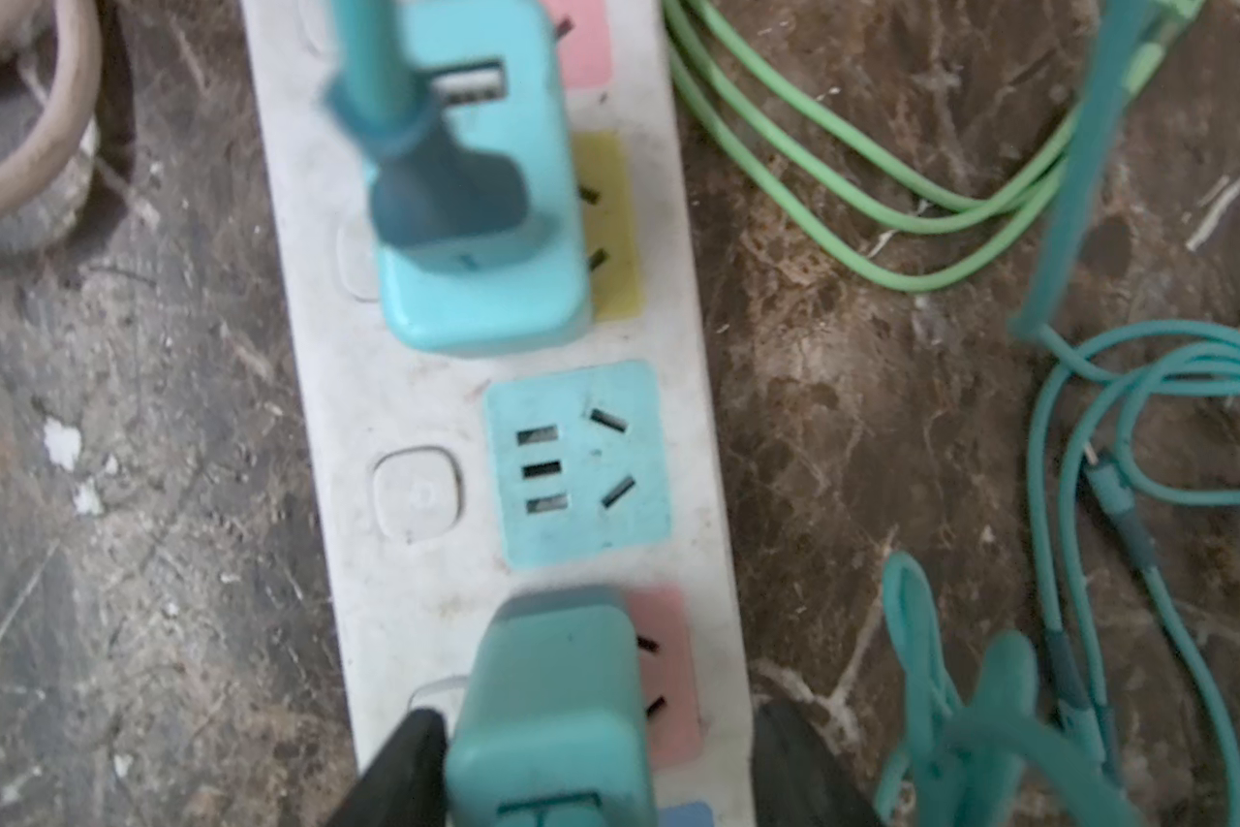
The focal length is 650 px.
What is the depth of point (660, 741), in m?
0.129
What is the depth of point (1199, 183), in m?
0.179
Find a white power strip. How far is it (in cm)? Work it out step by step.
Pixel: (424, 580)
Endpoints: (303, 396), (702, 343)
Apparent size = √((702 − 303)² + (396 − 343)²) = 403 px
Actual size ≈ 7.6 cm
Distance from the camera = focal length × actual size / apparent size = 650 × 7.6 / 403 = 12.3 cm
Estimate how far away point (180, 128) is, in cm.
14.4
